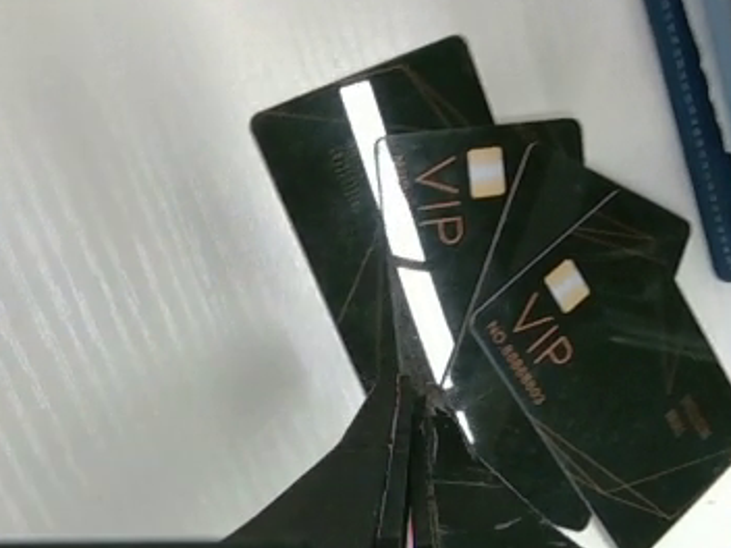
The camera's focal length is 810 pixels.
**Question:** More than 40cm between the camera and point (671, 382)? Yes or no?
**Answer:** no

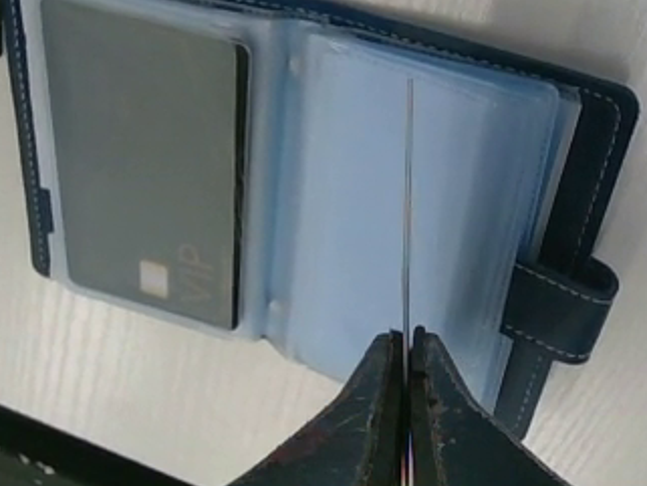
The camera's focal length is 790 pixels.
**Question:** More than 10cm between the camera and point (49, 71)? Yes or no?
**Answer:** yes

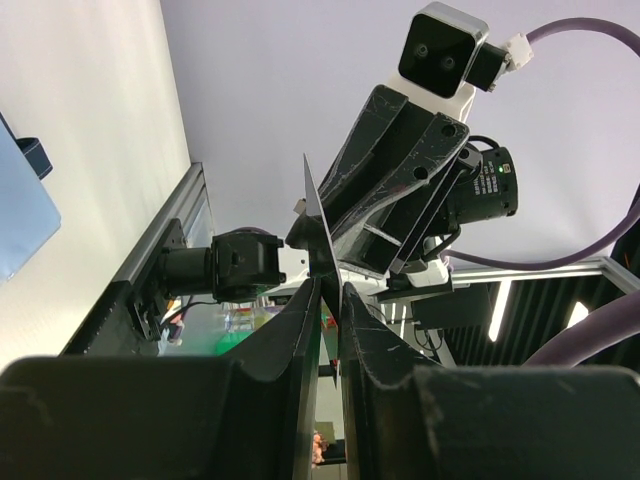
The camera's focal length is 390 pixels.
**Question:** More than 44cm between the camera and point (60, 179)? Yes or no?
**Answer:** no

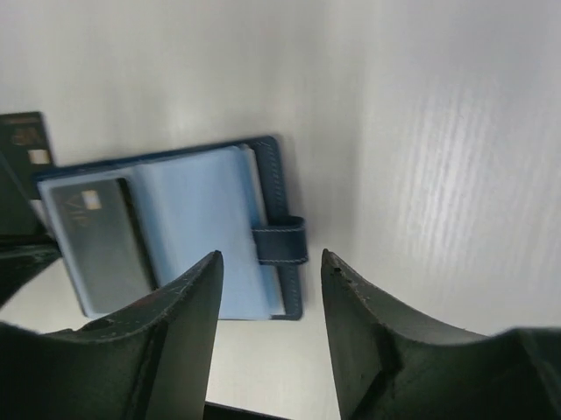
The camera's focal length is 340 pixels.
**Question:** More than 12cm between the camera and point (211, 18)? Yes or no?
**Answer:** yes

